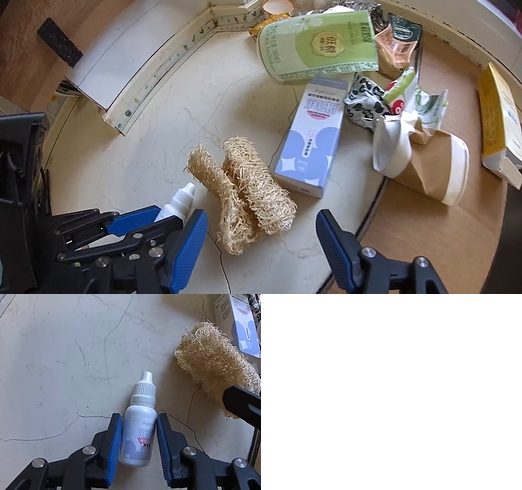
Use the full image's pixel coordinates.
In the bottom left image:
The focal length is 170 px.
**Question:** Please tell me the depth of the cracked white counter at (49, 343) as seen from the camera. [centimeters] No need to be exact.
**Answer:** around 14 cm

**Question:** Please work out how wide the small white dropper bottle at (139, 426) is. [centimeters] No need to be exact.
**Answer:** around 2 cm

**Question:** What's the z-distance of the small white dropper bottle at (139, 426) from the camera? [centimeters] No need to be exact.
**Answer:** around 11 cm

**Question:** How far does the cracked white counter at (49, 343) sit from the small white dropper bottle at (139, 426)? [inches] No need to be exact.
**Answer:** around 4 in

